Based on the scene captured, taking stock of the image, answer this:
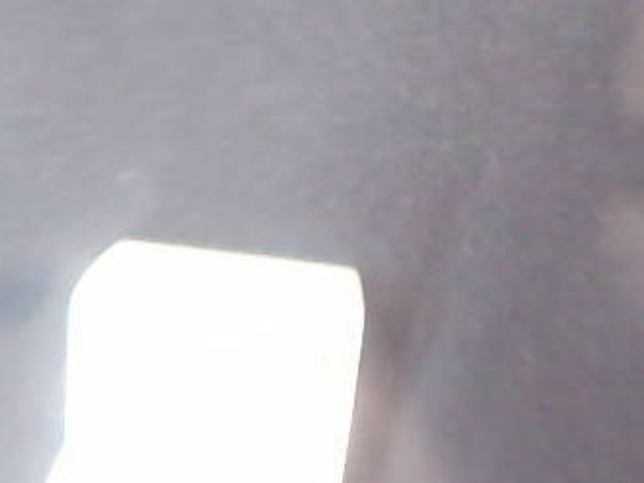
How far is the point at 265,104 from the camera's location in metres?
0.147

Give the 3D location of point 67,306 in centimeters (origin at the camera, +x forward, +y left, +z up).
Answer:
(15.8, 4.6, -1.2)

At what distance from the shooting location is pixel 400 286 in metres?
0.157

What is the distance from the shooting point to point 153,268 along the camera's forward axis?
0.155 metres

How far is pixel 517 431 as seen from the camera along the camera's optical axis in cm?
16.5

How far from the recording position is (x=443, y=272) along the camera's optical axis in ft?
0.511

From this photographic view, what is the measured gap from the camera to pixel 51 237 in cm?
15.4

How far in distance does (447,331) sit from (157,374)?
0.052m

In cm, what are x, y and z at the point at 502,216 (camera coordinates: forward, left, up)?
(15.3, -3.0, 0.4)

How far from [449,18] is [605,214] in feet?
0.136

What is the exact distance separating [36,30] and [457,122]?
0.071 meters

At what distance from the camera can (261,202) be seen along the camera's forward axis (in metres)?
0.152

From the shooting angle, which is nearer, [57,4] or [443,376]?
[57,4]

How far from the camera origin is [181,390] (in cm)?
15.6

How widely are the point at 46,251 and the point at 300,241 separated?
0.046 metres

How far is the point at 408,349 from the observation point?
0.526 feet

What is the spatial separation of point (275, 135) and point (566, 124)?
4.7 cm

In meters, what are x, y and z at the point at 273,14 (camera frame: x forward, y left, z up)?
(0.142, 0.008, 0.036)
